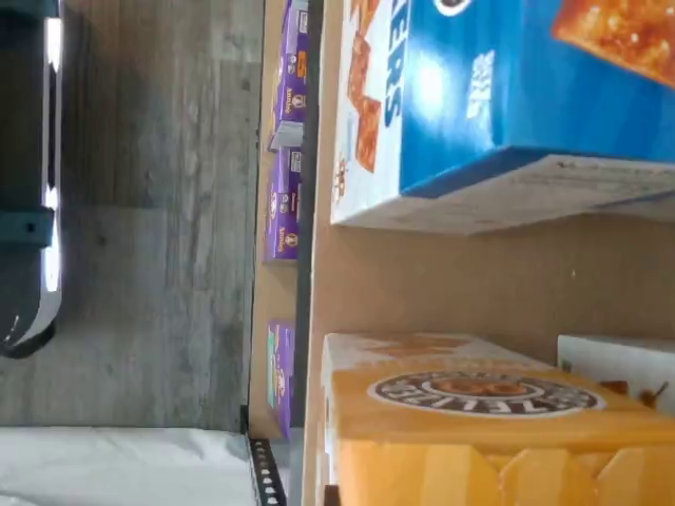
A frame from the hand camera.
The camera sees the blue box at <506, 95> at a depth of 0.126 m.
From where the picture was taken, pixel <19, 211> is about 0.646 m away.
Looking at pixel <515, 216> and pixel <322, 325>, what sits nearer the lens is pixel <515, 216>.
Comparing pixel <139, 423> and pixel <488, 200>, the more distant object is pixel <139, 423>.
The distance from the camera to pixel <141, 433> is 0.965 m.
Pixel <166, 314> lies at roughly 1.014 m from the camera.
